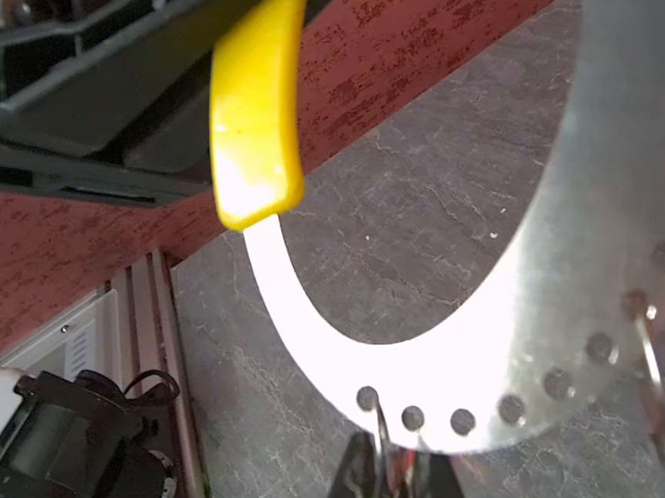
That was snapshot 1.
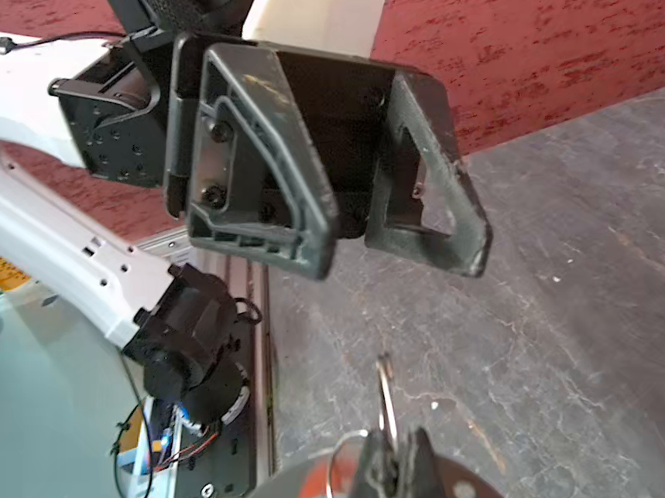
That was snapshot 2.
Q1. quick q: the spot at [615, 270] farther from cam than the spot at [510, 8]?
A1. nope

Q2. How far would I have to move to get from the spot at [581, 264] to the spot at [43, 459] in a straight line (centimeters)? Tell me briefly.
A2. Straight line: 58.0 cm.

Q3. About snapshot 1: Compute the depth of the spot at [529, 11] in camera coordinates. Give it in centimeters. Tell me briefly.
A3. Roughly 71.9 cm.

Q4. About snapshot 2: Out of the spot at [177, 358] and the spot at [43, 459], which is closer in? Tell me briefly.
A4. the spot at [177, 358]

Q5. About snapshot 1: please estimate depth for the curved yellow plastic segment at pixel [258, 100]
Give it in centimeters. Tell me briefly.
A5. Somewhere near 9.6 cm.

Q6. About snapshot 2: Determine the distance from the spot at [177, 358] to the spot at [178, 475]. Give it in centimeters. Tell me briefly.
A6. It's about 11.9 cm.

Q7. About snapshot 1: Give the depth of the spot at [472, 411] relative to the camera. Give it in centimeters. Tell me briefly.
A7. I'd estimate 9.0 cm.

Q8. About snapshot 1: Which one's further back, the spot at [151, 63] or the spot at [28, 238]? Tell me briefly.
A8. The spot at [28, 238], by depth.

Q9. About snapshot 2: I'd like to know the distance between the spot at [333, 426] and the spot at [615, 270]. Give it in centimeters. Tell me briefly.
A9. That's roughly 32.0 cm.

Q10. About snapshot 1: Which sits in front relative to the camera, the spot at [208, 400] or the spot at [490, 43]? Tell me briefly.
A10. The spot at [208, 400], it seems.

